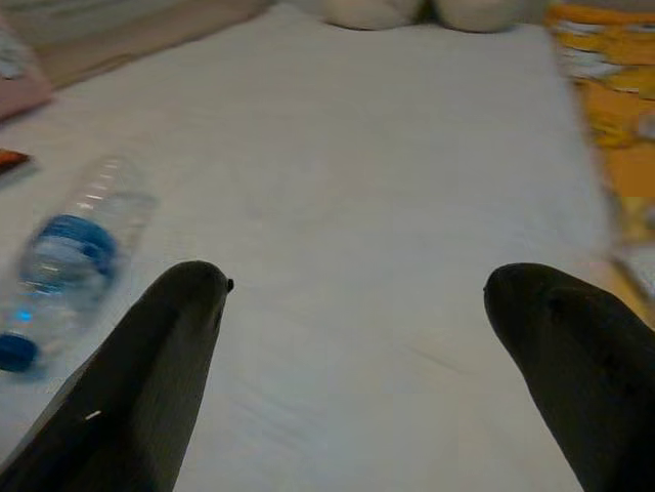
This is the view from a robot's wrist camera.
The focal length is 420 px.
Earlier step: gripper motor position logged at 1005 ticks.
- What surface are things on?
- A plain white surface
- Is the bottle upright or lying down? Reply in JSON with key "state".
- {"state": "lying down"}
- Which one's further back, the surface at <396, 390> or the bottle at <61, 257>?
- Looks like the bottle at <61, 257>.
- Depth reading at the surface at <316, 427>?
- 0.244 m.
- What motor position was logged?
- The logged gripper motor position was 1005 ticks.
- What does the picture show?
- Two dark gripper fingers reach over a white surface with a clear plastic bottle on the left and an orange patterned item along the right edge.
